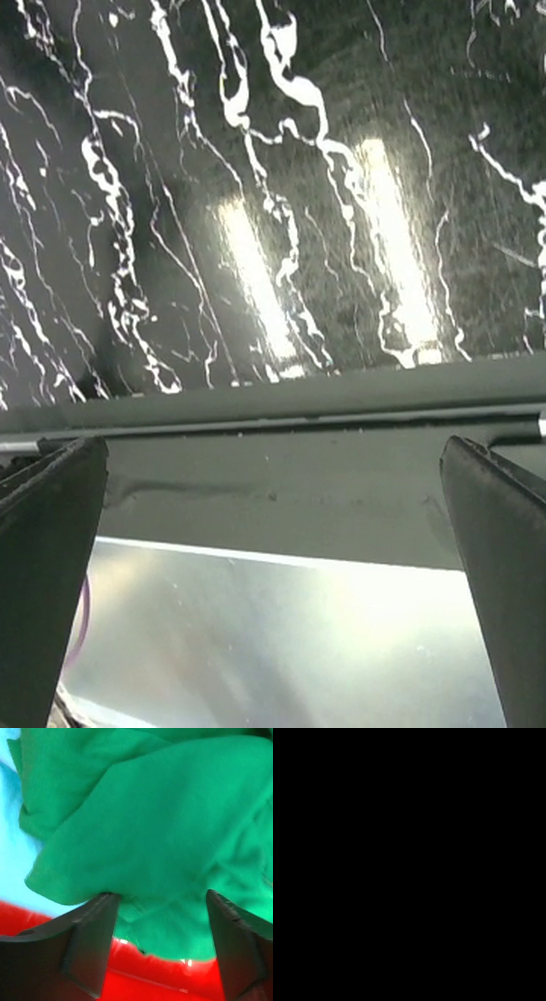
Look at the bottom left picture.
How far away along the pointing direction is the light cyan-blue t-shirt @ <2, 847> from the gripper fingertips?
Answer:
0.025 metres
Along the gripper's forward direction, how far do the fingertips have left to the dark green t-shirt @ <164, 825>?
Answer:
0.015 metres
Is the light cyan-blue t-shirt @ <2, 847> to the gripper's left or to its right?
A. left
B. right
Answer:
A
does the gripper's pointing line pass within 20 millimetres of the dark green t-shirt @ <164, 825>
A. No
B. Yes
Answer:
A
